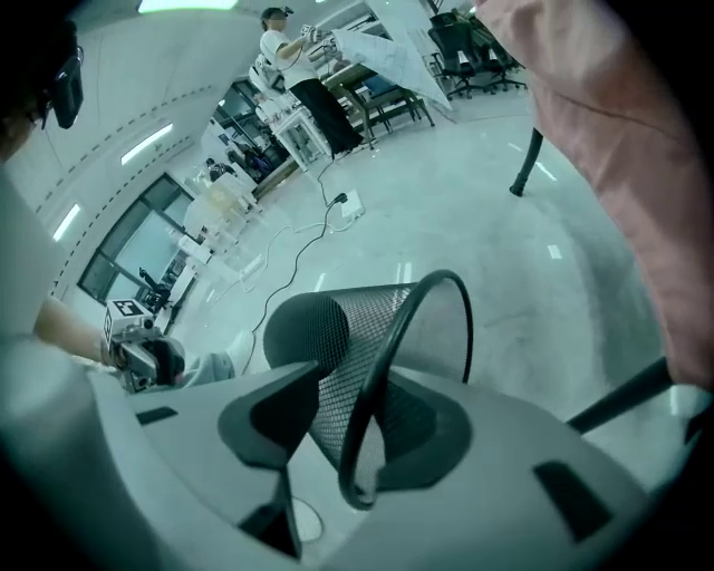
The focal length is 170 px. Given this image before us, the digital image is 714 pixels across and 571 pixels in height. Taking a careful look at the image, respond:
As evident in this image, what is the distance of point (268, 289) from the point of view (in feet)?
2.436

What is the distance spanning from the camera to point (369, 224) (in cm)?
59.5

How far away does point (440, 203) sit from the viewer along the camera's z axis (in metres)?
0.468

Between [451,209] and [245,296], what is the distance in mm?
1014

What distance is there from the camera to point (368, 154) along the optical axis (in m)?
1.158

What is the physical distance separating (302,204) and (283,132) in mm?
1731

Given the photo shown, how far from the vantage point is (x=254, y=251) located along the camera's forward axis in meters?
1.220

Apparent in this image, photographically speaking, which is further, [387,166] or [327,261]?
[387,166]

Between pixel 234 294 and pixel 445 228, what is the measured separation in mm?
1167

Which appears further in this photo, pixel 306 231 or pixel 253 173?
pixel 253 173

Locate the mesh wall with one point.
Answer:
[346, 336]

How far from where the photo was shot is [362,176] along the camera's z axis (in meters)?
0.918

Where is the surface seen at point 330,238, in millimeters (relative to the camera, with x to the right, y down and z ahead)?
(-74, -191, 687)

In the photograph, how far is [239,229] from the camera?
2411mm

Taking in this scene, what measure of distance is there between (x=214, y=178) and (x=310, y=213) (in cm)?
374.8

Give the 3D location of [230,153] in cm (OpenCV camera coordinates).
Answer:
(-326.9, -362.2, 337.1)

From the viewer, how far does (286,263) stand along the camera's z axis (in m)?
0.783

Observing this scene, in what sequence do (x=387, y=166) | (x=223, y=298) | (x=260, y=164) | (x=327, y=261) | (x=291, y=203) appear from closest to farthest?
(x=327, y=261) < (x=387, y=166) < (x=223, y=298) < (x=291, y=203) < (x=260, y=164)
